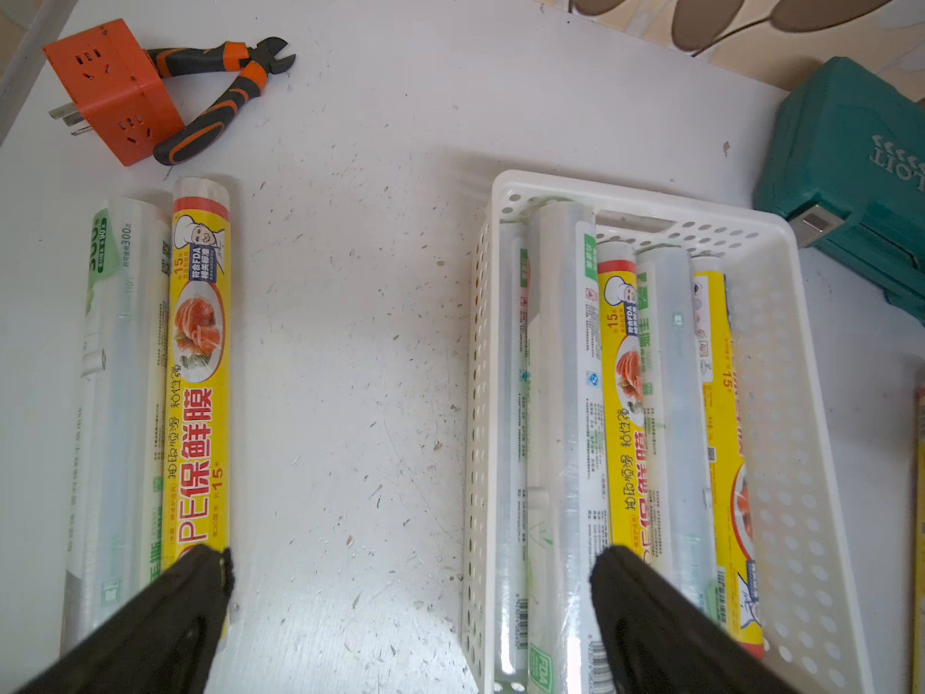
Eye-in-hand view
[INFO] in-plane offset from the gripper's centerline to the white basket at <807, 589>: 27.9 cm to the right and 17.8 cm down.
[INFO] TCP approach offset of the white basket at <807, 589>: 10.7 cm.
